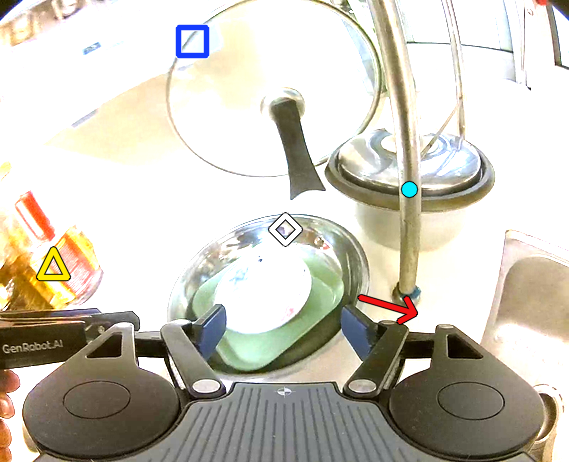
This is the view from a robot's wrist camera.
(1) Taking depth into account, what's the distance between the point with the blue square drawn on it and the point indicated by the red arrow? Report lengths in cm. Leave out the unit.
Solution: 40.7
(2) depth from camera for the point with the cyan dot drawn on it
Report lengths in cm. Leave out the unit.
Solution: 14.8
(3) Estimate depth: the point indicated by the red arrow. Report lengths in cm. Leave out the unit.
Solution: 21.8
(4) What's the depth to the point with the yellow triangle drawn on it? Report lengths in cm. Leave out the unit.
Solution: 31.7
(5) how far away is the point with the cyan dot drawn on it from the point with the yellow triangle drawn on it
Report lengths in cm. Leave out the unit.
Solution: 49.0
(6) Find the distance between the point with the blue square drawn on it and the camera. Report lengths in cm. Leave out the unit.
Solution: 25.7
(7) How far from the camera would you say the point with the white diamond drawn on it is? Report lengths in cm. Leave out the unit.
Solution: 31.5
